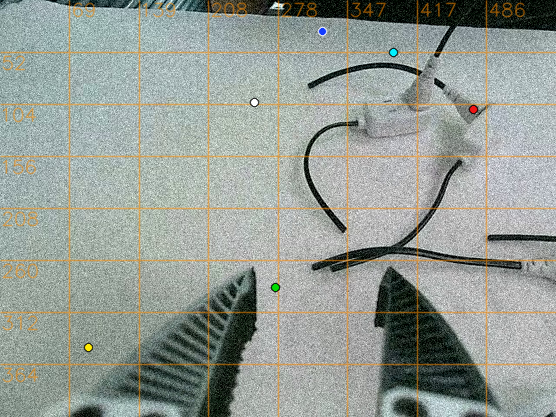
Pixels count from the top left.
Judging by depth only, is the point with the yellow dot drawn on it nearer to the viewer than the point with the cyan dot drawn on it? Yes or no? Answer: yes
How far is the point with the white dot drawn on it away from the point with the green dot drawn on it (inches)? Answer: 7.2 in
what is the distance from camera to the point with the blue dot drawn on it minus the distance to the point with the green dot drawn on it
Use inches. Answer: 6.4 in
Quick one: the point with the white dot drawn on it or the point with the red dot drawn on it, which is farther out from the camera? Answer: the point with the white dot drawn on it
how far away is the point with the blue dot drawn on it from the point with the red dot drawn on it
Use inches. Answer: 7.4 in
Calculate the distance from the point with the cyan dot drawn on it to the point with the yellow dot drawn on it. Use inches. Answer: 14.0 in
